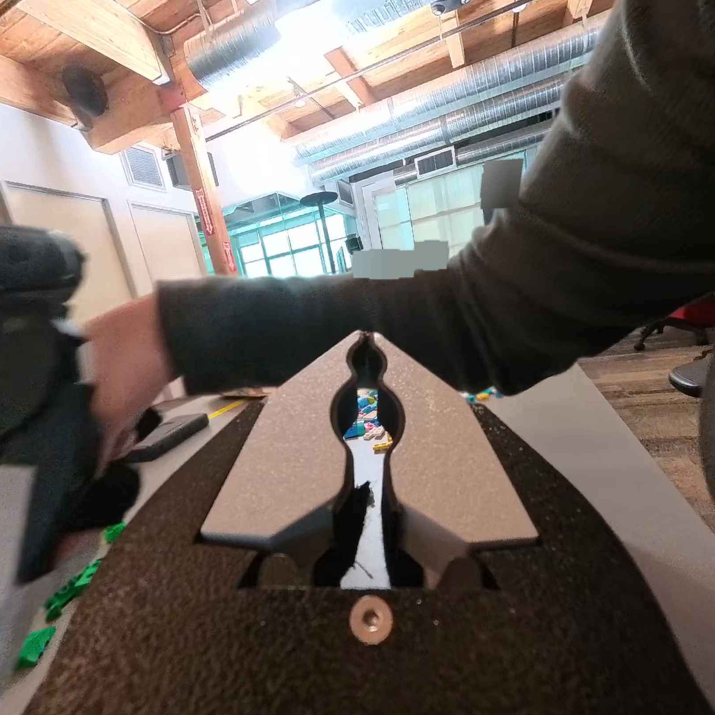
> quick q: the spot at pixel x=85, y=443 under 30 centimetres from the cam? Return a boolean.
True
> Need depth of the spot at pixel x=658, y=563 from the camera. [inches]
Approximately 6.7 inches
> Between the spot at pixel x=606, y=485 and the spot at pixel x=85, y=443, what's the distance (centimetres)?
Approximately 29.9 centimetres
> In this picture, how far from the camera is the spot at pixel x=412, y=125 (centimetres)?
Approximately 473.6 centimetres
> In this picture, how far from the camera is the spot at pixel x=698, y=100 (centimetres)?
Approximately 13.7 centimetres
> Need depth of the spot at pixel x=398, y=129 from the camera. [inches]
Approximately 188.5 inches
